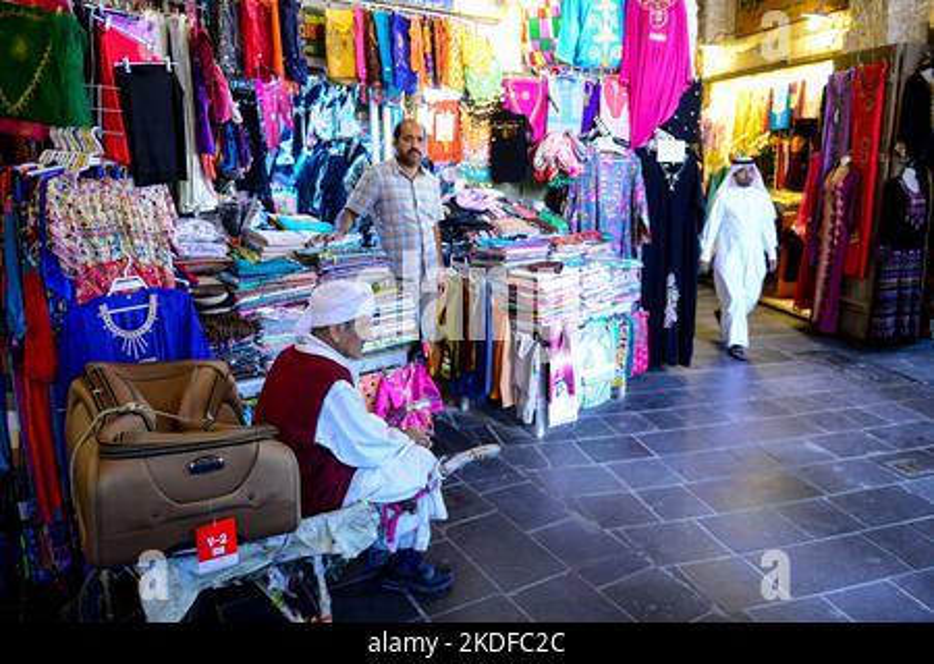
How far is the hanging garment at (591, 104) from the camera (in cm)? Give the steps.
Opposite edges: (594, 82), (588, 132)
Real size ≈ 36.0 cm
Size in pixels = √((594 − 588)² + (132 − 82)²) = 50 px
Focal length ≈ 750 px
Depth = focal length × real size ÷ size in pixels = 750 × 36.0 ÷ 50 = 540.0 cm
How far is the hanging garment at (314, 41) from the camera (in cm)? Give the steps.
Opposite edges: (312, 6), (314, 69)
Real size ≈ 40.5 cm
Size in pixels = √((314 − 312)² + (69 − 6)²) = 63 px
Depth = focal length × real size ÷ size in pixels = 750 × 40.5 ÷ 63 = 482.1 cm
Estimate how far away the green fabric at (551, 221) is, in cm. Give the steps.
Opposite edges: (540, 211), (569, 232)
Real size ≈ 25.3 cm
Size in pixels = √((569 − 540)² + (232 − 211)²) = 36 px
Depth = focal length × real size ÷ size in pixels = 750 × 25.3 ÷ 36 = 527.1 cm
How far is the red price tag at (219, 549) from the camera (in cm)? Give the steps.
Opposite edges: (217, 520), (217, 569)
Real size ≈ 13.3 cm
Size in pixels = 569 − 520 = 49 px
Depth = focal length × real size ÷ size in pixels = 750 × 13.3 ÷ 49 = 203.6 cm
